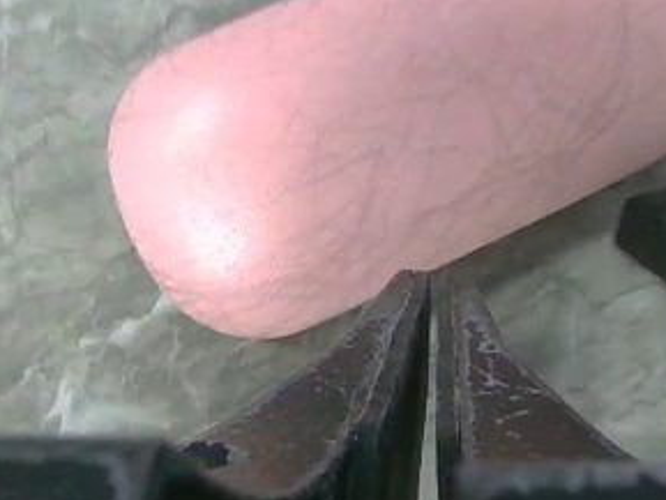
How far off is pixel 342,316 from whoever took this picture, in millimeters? 203
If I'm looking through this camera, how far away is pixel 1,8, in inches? 7.9
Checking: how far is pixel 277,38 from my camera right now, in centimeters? 16.9
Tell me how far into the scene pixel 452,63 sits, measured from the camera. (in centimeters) 16.9
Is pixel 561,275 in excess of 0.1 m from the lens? yes
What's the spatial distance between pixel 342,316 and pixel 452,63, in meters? 0.064
